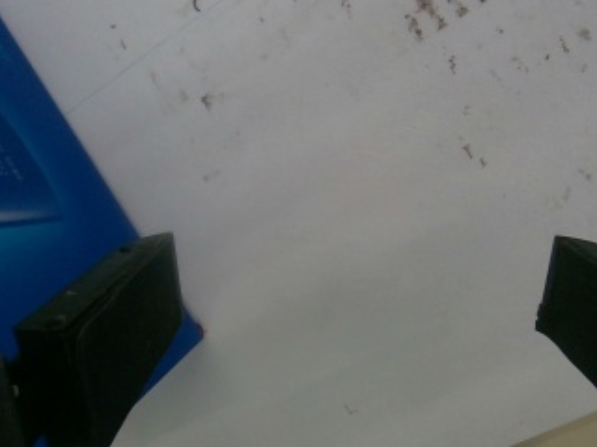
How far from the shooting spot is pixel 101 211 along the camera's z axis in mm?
229

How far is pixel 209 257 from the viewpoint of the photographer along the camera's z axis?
24.2 cm

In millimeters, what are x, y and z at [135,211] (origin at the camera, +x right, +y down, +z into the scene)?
(-97, -7, 246)

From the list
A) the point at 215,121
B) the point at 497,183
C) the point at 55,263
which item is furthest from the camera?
the point at 215,121

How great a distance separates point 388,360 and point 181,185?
6.20 inches

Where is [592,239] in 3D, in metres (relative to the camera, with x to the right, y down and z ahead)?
(0.153, 0.008, 0.202)

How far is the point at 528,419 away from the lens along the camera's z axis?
222mm

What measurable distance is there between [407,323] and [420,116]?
114 mm

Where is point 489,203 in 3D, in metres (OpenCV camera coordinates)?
(0.101, -0.010, 0.209)

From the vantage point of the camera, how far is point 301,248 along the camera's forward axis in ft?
0.758

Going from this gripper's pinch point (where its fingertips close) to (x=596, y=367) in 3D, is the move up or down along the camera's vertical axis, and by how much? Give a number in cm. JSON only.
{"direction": "down", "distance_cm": 2.1}

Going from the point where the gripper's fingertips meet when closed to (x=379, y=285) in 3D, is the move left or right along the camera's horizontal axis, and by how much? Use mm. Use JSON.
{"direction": "right", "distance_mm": 30}

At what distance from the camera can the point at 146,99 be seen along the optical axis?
23.5 cm

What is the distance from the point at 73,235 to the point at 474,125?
0.685ft

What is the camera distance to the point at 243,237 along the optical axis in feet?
0.775

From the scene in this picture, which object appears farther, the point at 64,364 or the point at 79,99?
the point at 79,99

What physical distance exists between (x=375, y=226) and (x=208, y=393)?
14.9cm

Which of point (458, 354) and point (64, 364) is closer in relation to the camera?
point (64, 364)

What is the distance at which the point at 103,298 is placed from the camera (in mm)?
72

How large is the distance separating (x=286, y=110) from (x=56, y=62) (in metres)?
0.140

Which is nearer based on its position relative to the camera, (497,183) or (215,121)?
(497,183)

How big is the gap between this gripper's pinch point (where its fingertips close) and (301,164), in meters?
0.119

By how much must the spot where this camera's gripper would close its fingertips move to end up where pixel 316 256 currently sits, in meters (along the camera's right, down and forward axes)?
(-0.006, 0.012, 0.118)

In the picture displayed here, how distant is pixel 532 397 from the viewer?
0.219m

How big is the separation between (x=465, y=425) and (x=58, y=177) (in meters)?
0.262

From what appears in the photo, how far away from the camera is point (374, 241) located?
22.3 cm

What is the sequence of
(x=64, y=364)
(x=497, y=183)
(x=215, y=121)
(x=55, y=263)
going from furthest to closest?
(x=215, y=121), (x=497, y=183), (x=55, y=263), (x=64, y=364)
